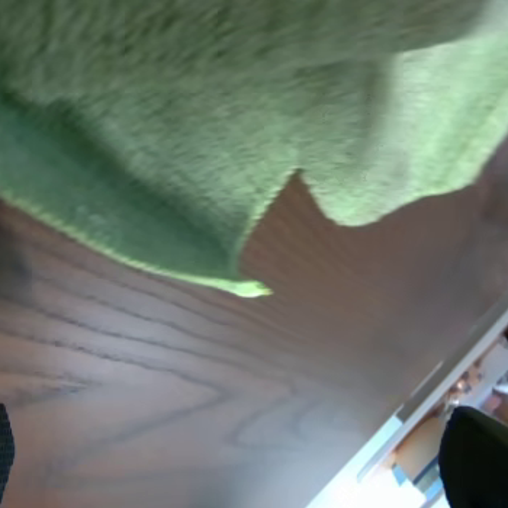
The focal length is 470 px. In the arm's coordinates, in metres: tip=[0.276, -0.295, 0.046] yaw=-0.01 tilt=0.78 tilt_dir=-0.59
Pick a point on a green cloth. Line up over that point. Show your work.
Green cloth: at (132, 113)
Spot straight below the gripper: (77, 259)
Gap right in the image ≈ 0.021 m
Gap up in the image ≈ 0.036 m
Image right, in the arm's axes = (cos(yaw), sin(yaw)) = (cos(-0.01), sin(-0.01)) = (1.000, -0.010)
Image up, in the arm's axes = (-sin(yaw), cos(yaw)) = (0.010, 1.000)
Move = gap right × image right + gap up × image up = 0.021 × (1.000, -0.010) + 0.036 × (0.010, 1.000) = (0.021, 0.036) m
Goal = tip + move = (0.276, -0.295) + (0.021, 0.036) = (0.297, -0.259) m
Length of the move = √(0.021² + 0.036²) = 0.042 m
Lined up already (within 0.02 m)? 0.042 ≥ 0.02, so no
